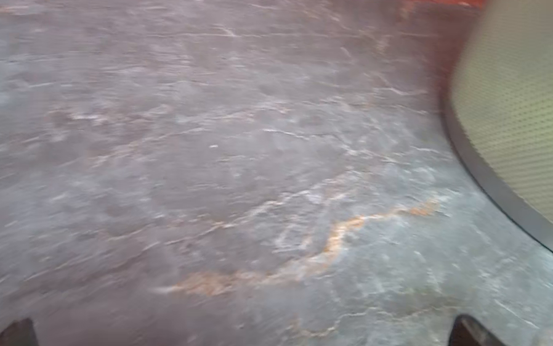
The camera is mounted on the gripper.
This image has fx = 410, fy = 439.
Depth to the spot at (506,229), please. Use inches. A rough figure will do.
11in

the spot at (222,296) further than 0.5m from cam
No

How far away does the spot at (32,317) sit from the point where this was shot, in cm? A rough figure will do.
19cm

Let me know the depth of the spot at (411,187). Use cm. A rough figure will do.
28cm

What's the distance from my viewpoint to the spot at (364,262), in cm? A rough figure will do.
24cm

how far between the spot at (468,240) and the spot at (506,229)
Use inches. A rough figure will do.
1in

